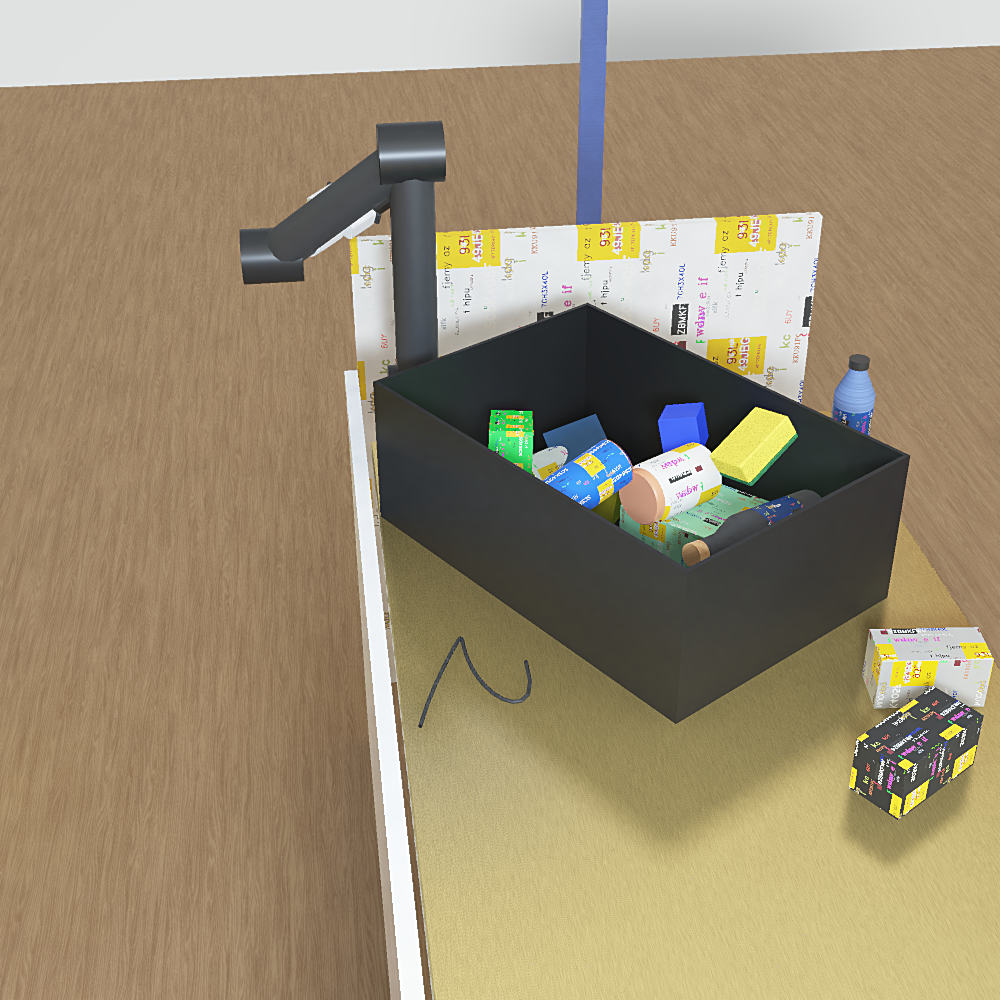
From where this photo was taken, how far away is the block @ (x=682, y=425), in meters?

2.04 meters.

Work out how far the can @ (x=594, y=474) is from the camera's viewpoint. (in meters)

1.91 meters.

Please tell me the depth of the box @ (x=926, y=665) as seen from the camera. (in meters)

1.78 meters.

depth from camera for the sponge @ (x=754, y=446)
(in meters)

1.95 meters.

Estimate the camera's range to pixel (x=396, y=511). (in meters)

2.15 meters.

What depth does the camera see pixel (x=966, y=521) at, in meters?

3.31 meters.

